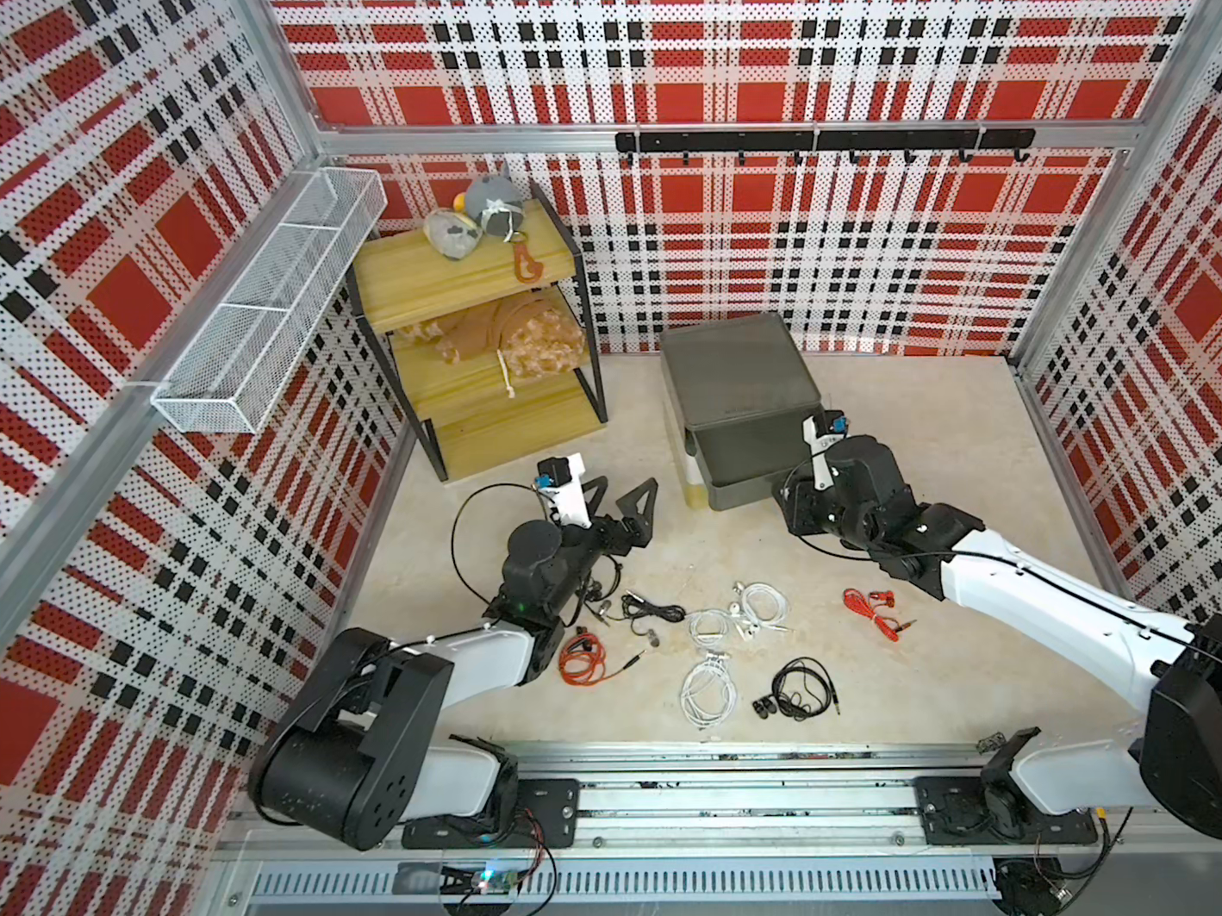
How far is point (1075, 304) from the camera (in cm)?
112.3
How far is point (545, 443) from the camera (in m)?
1.11
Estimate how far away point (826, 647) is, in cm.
88.7
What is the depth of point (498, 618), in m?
0.68
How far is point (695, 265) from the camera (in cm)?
113.3
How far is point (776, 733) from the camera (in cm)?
81.2
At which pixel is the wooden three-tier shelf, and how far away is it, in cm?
(489, 355), 95.5 cm
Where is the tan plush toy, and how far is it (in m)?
(529, 337), 0.898 m
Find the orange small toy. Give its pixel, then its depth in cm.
(526, 269), 87.4 cm
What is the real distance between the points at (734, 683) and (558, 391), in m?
0.61
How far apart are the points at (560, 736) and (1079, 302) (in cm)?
108.7
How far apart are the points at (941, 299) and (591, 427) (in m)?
0.70
